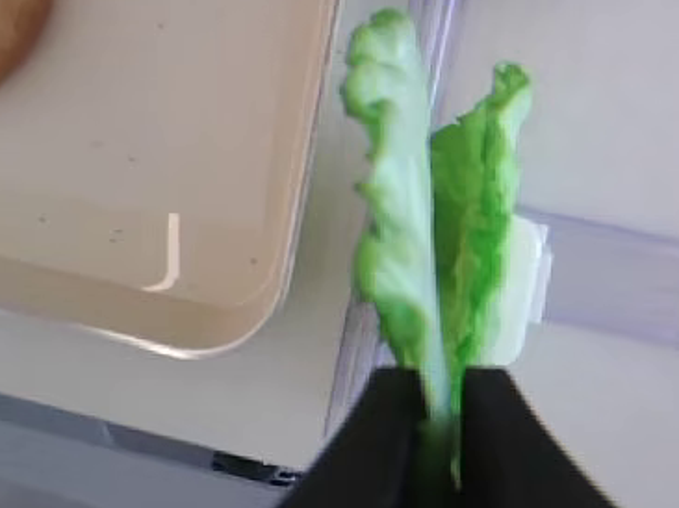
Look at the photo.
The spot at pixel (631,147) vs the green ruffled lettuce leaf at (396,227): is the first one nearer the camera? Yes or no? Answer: No
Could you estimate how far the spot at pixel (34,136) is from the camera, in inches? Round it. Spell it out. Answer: Twelve inches
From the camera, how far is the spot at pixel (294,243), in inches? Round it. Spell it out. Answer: Eleven inches
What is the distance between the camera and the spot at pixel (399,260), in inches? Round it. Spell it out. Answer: Four inches
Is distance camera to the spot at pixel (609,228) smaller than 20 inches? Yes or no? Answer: Yes
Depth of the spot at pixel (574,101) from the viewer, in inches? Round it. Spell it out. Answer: Eleven inches
